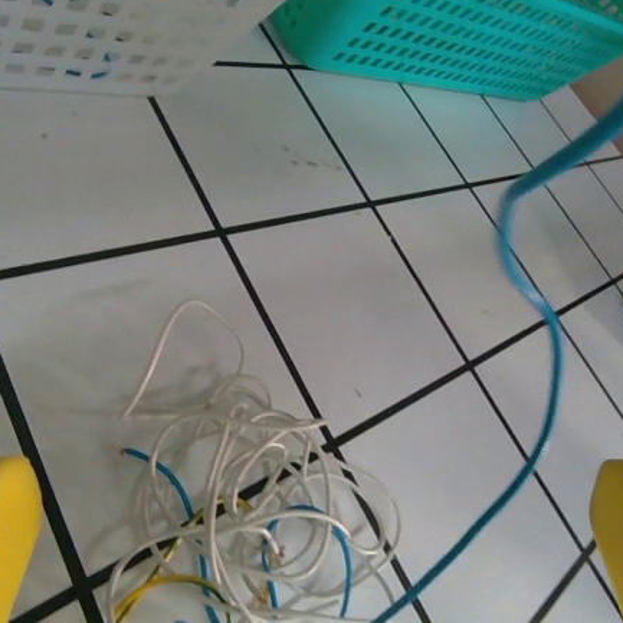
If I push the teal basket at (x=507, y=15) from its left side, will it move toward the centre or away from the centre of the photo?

Away from the centre.

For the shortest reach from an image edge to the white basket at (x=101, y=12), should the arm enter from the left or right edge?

Left.

